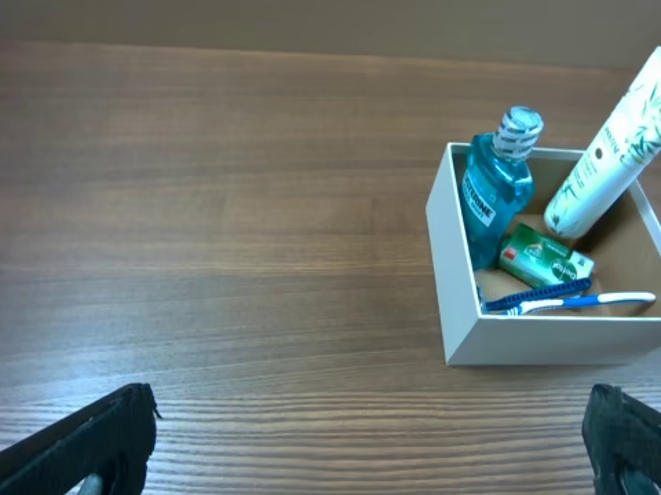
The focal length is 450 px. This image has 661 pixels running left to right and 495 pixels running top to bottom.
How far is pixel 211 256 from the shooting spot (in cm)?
45.9

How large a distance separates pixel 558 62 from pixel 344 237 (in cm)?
48.8

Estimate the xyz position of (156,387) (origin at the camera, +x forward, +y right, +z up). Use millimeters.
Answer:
(385, -144, -116)

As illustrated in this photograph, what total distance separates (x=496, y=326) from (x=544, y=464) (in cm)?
13.6

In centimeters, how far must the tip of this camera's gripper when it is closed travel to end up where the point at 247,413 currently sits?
30.7

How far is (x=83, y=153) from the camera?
20.91 inches

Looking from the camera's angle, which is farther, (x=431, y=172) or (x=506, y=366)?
(x=431, y=172)

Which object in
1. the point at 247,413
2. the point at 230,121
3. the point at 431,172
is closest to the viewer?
the point at 247,413

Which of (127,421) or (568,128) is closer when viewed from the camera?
(127,421)

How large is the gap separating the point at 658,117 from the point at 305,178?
34.7cm

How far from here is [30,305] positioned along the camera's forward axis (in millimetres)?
424

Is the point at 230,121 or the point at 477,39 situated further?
the point at 477,39

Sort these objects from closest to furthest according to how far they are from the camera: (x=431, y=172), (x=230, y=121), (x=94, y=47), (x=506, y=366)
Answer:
1. (x=506, y=366)
2. (x=431, y=172)
3. (x=230, y=121)
4. (x=94, y=47)

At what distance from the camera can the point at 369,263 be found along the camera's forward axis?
46.0 cm

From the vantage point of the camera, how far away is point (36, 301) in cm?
42.6

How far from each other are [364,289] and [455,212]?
0.395 feet

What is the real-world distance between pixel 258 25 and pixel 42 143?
1.014 ft

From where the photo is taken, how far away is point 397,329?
1.374ft

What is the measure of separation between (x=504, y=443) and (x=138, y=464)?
0.35 meters

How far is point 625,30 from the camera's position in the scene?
62.7 cm

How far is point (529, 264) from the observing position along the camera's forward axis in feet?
1.42

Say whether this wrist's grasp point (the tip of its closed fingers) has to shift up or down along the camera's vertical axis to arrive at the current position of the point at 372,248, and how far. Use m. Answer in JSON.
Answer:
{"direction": "up", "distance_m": 0.033}

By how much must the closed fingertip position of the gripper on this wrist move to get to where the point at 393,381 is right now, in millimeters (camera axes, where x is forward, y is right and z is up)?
(296, 48, -85)

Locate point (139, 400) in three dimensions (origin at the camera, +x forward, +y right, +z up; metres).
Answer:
(0.094, -0.038, -0.031)

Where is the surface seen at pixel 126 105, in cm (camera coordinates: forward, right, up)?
(58.0, -25.3, 17.8)

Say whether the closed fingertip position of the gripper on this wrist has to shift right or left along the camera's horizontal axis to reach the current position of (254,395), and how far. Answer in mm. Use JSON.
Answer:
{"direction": "left", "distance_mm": 71}

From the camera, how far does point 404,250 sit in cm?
46.8
